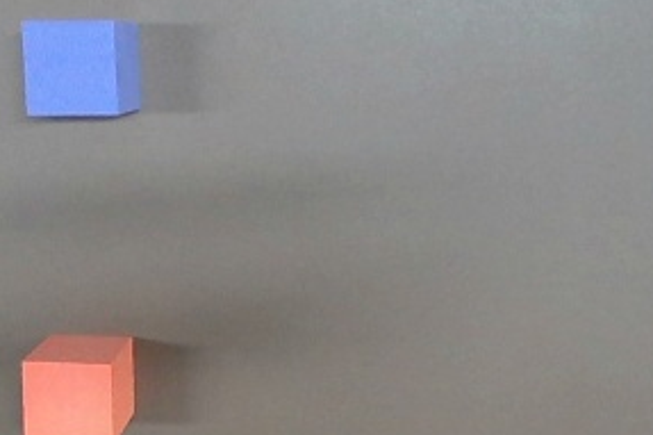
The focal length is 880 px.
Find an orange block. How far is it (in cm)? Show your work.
Pixel: (78, 381)
Opposite edges: (23, 391), (133, 391)
Span in the image = 133 - 23 = 110 px
True span: about 7.4 cm
Distance from the camera = focal length * true span / span in the image = 880 * 7.4 / 110 = 59.2 cm
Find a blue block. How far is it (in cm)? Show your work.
Pixel: (83, 62)
Opposite edges: (80, 21), (80, 115)
Span in the image = 115 - 21 = 94 px
True span: about 5.9 cm
Distance from the camera = focal length * true span / span in the image = 880 * 5.9 / 94 = 55.2 cm
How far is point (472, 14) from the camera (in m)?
0.60
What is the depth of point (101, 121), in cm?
62.6
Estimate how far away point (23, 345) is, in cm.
66.0
